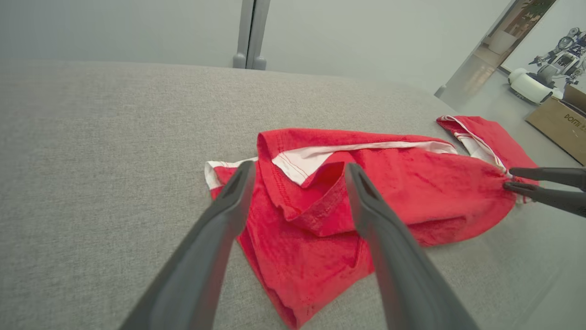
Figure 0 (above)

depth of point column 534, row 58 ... 259.1 cm.
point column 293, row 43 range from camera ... 72.9 cm.
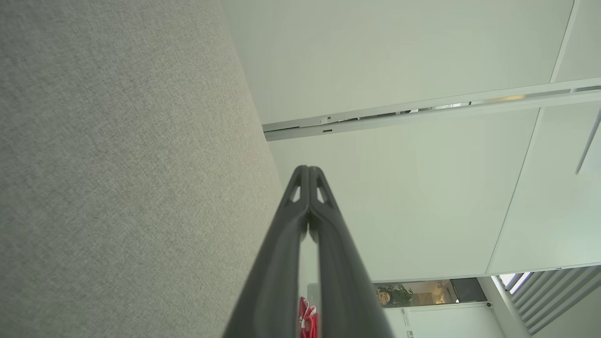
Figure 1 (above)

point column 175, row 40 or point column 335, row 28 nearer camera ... Point column 175, row 40.
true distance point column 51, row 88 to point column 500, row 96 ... 100.5 cm.
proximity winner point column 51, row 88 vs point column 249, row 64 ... Point column 51, row 88.
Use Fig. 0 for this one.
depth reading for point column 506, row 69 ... 300.5 cm.
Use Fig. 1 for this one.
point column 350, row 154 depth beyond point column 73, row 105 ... 77.0 cm.
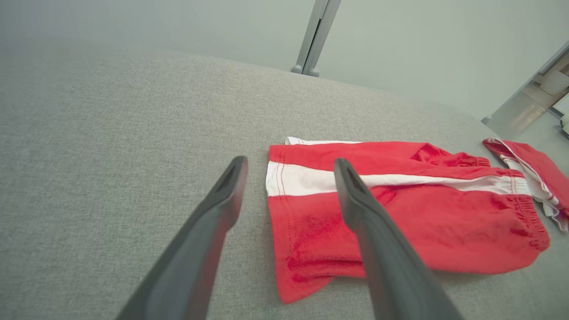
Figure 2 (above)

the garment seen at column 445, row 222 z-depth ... 19.8 cm.
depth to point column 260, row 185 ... 21.8 cm.
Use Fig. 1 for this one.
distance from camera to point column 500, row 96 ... 71.6 cm.
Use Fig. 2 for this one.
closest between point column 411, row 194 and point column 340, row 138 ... Point column 411, row 194.
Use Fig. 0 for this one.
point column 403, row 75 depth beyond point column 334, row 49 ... 19.5 cm.
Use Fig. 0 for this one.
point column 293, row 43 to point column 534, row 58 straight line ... 367.6 cm.
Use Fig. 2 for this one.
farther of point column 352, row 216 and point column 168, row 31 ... Point column 168, row 31.
